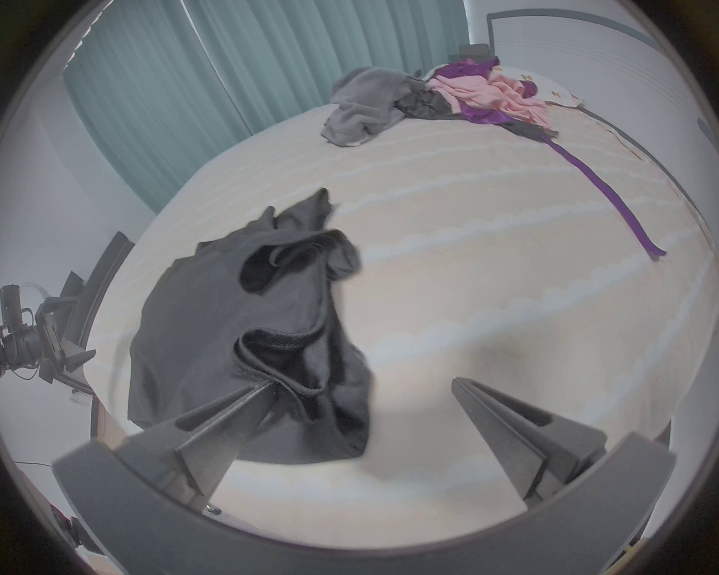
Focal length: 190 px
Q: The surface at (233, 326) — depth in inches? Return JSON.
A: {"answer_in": 5.2}
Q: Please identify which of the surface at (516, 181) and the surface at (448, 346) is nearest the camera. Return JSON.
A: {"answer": "surface at (448, 346)"}
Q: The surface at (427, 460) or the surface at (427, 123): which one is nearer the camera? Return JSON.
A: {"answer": "surface at (427, 460)"}
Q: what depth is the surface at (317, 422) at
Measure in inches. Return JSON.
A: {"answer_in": 3.5}
